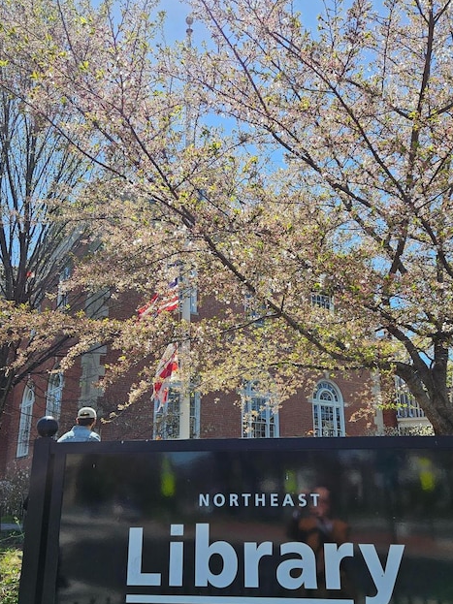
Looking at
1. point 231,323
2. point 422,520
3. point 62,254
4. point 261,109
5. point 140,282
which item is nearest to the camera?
point 422,520

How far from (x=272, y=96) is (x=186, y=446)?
12.5 ft

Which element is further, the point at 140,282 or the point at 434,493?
the point at 140,282

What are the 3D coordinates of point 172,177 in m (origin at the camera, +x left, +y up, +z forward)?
(0.52, 1.18, 5.42)

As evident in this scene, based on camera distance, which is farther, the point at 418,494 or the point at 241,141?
the point at 241,141

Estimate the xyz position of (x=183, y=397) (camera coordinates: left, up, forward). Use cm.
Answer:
(64, -145, 826)

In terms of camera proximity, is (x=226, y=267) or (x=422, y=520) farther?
(x=226, y=267)

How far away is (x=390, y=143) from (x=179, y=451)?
12.7 feet

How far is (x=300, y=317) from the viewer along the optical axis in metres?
5.62

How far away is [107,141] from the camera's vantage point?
227 inches

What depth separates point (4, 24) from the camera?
19.0 feet

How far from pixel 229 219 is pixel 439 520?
373 cm

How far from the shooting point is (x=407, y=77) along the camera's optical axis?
19.2 ft

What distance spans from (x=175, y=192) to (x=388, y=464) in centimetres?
358

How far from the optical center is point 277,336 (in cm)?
671

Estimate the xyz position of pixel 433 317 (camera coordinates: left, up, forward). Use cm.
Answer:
(-181, -14, 481)

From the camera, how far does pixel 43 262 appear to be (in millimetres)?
12464

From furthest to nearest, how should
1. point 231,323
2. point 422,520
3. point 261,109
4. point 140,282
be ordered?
point 140,282 > point 231,323 > point 261,109 > point 422,520

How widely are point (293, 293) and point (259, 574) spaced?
324 centimetres

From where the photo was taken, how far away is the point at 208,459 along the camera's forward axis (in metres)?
2.65

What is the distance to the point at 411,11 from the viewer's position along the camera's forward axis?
5.68 metres

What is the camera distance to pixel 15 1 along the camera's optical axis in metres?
7.02

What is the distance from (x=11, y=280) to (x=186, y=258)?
23.6 feet
